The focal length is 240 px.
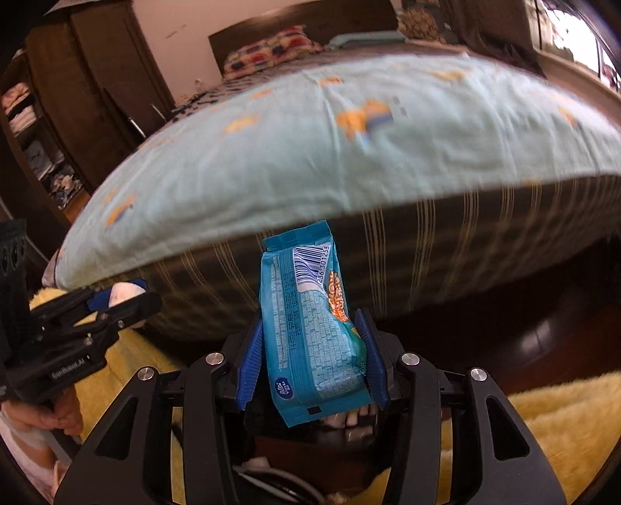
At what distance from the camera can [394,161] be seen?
149mm

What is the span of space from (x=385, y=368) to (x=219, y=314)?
22.0 centimetres

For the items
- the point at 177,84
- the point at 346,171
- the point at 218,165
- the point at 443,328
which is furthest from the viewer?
the point at 177,84

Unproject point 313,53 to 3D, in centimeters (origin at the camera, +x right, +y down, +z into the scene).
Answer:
(2.7, -125.9, 108.8)

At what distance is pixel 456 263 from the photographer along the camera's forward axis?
0.192 m

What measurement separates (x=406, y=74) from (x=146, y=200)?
35.9cm

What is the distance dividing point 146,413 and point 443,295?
28.3 cm

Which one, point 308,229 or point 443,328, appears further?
point 443,328

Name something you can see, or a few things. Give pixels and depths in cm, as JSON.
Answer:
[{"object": "blue snack wrapper", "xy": [311, 323], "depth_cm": 9.6}]

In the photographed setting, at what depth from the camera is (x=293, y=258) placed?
0.388 ft

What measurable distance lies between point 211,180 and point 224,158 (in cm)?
2.7

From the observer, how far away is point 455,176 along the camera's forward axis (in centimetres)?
14.1

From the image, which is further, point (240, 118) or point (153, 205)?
point (240, 118)

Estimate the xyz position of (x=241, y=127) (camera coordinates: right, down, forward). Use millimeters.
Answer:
(-81, -154, 249)

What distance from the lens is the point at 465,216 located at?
15.3 cm

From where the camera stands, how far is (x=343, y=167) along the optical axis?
15.6cm

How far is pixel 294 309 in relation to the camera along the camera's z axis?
0.333ft

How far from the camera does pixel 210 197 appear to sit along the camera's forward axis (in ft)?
0.580
